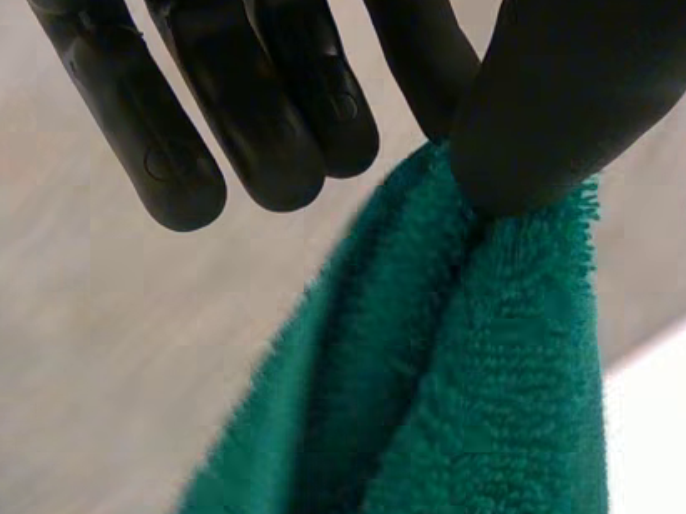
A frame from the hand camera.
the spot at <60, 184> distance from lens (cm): 53
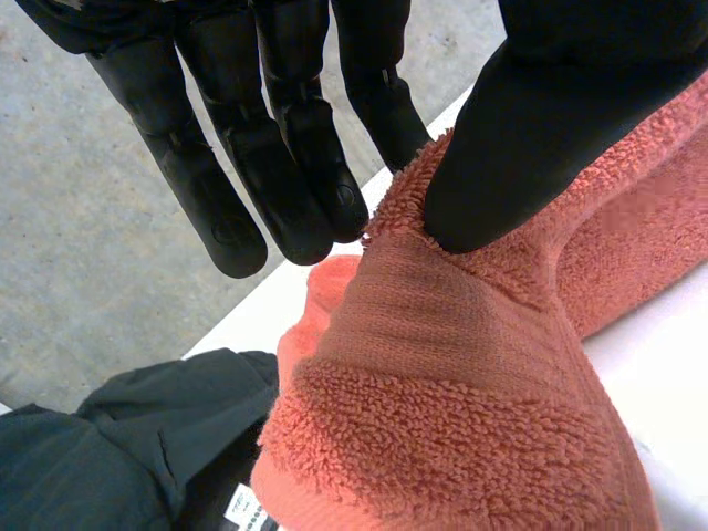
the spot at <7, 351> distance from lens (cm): 53
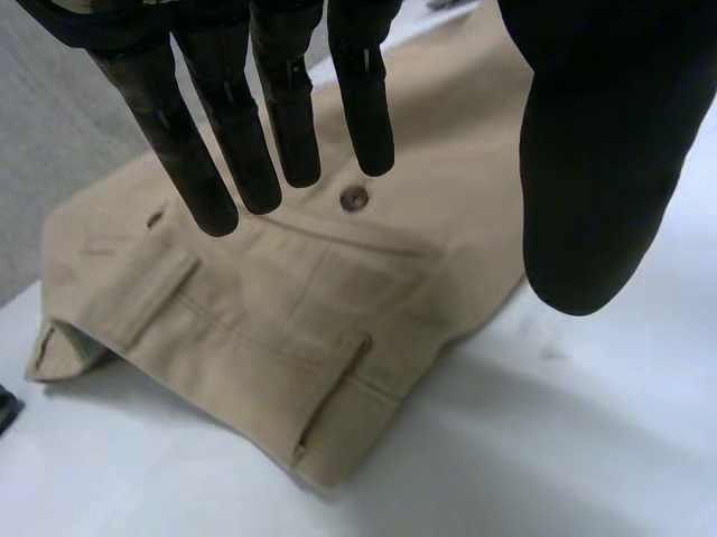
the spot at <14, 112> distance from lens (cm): 57
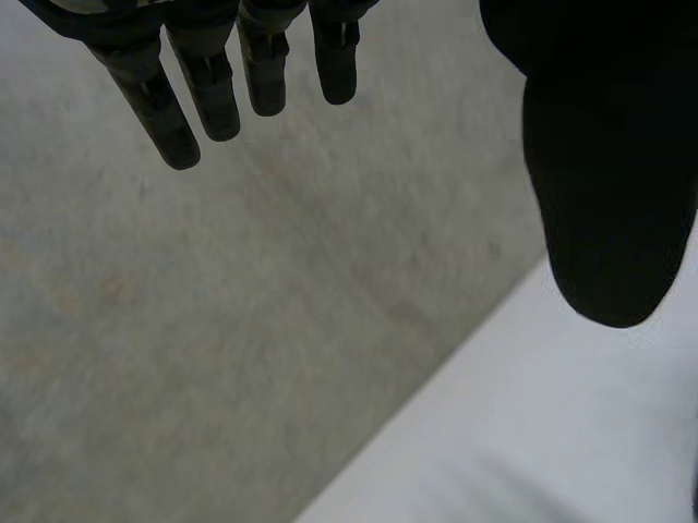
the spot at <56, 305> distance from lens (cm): 57
